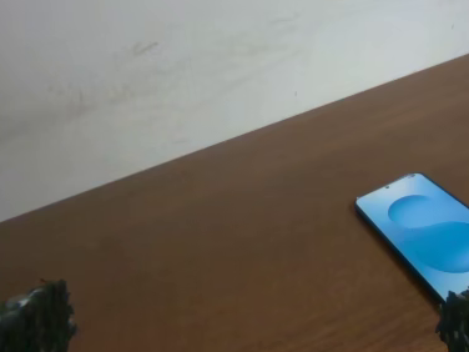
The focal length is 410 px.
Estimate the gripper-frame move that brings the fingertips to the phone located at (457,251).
right by 14.6 cm; down by 12.0 cm; forward by 17.7 cm
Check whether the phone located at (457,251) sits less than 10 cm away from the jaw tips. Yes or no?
no
